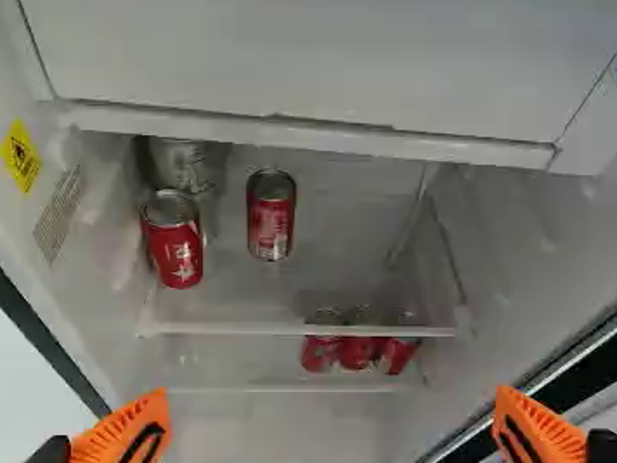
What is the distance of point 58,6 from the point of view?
227mm

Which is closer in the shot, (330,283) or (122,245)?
(122,245)

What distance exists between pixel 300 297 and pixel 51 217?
1.545 feet

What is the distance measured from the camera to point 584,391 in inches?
12.63

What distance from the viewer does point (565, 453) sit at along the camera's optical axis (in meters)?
0.12

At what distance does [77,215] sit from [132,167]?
0.12 meters

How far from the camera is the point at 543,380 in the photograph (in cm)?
36.8

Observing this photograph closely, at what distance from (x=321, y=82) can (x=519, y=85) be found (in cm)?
12.3

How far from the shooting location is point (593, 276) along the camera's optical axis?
1.040 feet

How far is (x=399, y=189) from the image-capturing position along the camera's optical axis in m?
0.67

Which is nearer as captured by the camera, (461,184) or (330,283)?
(461,184)

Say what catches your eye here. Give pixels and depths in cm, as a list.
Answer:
- red can (175,241): 44.0 cm
- silver can (184,165): 44.6 cm

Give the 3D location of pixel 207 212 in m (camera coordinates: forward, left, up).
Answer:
(0.501, 0.117, 0.019)

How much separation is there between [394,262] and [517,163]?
457 mm

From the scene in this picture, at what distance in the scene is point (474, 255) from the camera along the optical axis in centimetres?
51.0

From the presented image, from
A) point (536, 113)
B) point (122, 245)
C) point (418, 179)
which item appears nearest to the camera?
point (536, 113)

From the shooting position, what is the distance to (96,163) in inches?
13.53

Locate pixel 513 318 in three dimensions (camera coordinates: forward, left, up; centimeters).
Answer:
(41.3, -21.5, -9.0)
